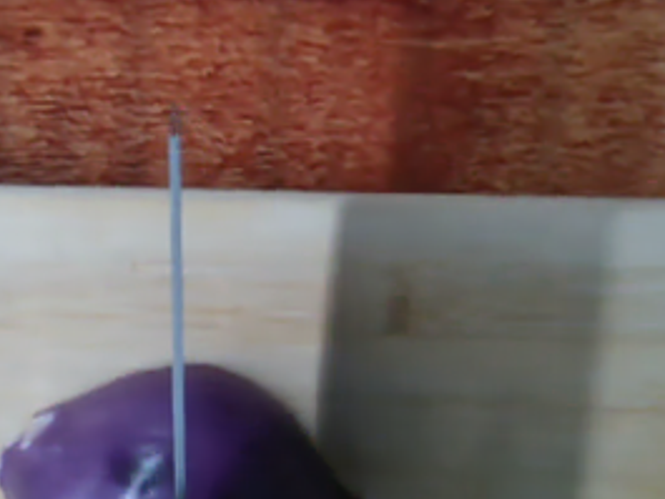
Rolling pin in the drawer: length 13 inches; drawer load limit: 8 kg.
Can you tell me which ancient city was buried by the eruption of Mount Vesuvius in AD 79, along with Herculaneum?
Pompeii was buried by that eruption.

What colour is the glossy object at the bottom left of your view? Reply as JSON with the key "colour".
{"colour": "purple"}

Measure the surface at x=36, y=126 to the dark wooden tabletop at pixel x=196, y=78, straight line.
48 millimetres

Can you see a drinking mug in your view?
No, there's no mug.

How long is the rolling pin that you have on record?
13 inches

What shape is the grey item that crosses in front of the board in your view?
Long, thin and straight

